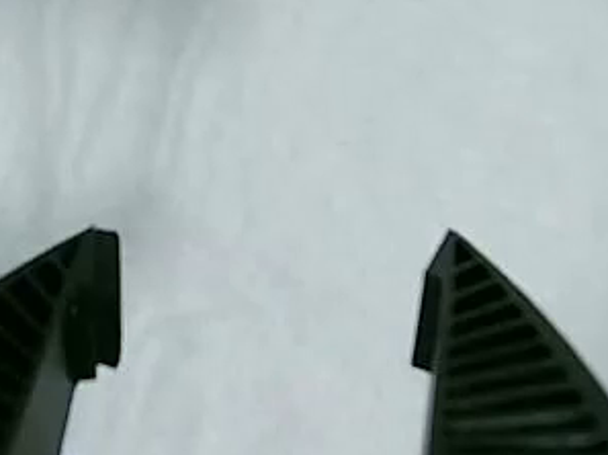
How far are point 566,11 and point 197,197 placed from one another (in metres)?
0.072

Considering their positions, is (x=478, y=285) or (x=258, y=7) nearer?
(x=478, y=285)

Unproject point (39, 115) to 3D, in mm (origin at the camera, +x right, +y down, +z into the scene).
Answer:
(-46, -19, 158)

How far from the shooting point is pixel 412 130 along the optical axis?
169 millimetres

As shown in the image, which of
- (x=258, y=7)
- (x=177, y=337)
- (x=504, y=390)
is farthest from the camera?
(x=177, y=337)

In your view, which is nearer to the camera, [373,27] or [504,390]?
[504,390]

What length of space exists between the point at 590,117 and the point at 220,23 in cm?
6.8

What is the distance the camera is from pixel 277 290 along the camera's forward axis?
0.178m

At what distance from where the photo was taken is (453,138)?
17.1cm

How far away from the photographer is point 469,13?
163 mm

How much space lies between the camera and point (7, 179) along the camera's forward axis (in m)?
0.162

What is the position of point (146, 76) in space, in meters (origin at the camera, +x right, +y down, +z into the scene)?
(-0.027, -0.026, 0.158)

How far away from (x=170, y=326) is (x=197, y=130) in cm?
4.0

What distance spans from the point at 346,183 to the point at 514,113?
32mm

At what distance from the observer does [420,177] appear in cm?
17.3

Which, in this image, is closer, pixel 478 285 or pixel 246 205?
pixel 478 285

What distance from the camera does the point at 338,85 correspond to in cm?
16.4

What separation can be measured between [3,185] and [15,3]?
34 mm

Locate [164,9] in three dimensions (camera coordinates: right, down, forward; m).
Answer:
(-0.023, -0.037, 0.154)

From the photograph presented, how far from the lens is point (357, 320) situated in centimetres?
18.3

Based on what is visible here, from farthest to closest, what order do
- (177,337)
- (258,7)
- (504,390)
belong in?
(177,337) → (258,7) → (504,390)

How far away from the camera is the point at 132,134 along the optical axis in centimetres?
16.2

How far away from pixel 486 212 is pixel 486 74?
26mm
